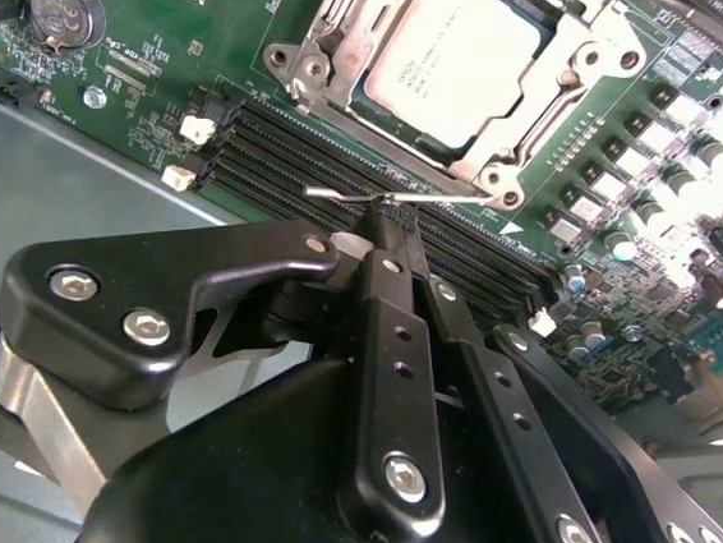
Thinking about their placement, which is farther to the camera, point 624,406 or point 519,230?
point 624,406

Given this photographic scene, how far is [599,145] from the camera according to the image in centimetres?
16.9

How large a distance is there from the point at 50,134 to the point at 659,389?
26.6 centimetres

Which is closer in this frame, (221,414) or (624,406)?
(221,414)

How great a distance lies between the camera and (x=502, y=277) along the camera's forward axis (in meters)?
0.201

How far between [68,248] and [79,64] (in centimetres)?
12.5

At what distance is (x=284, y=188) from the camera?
0.187 meters

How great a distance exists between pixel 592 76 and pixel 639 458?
4.35 inches

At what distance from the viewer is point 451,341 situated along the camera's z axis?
10.8cm

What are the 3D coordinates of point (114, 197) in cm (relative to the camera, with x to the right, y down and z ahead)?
(-8.9, -2.7, 17.8)

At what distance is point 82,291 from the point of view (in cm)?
7.3

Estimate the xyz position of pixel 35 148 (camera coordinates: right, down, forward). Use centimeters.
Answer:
(-11.5, -4.3, 17.2)

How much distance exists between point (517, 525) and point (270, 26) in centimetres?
15.1

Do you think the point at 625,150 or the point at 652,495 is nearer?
the point at 652,495

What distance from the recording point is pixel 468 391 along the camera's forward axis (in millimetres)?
94

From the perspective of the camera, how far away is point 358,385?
3.19 inches

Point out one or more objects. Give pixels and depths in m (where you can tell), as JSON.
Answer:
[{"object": "green motherboard", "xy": [107, 70], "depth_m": 0.170}, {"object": "thin wire locking lever", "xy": [334, 194]}, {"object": "cpu cover", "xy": [331, 32], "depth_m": 0.152}]

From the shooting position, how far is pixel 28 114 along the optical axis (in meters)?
0.177
